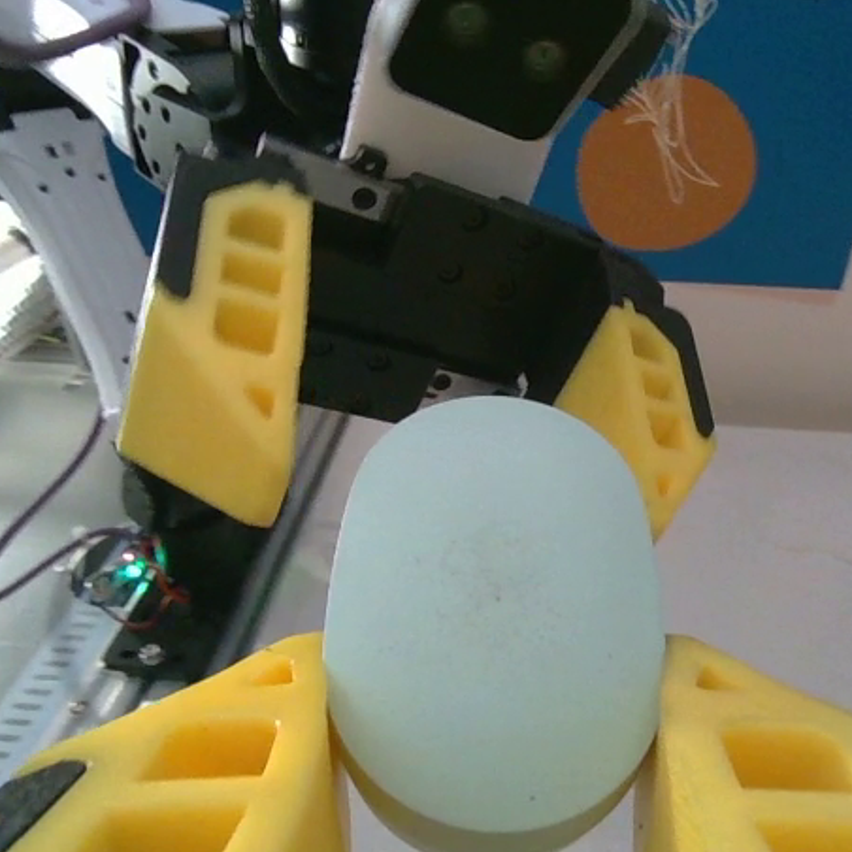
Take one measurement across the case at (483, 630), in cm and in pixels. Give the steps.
True size ≈ 3.8 cm
Opposite edges: (327, 618), (665, 645)
Size in pixels = √((665 − 327)² + (645 − 618)²) = 339 px
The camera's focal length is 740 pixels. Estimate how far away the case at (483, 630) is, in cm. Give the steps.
Depth = focal length × true size ÷ size in pixels = 740 × 3.8 ÷ 339 = 8.3 cm
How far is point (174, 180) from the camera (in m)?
0.136
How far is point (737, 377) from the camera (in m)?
0.786
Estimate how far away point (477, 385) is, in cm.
21.0
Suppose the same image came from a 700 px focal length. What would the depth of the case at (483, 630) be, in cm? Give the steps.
Depth = focal length × true size ÷ size in pixels = 700 × 3.8 ÷ 339 = 7.8 cm
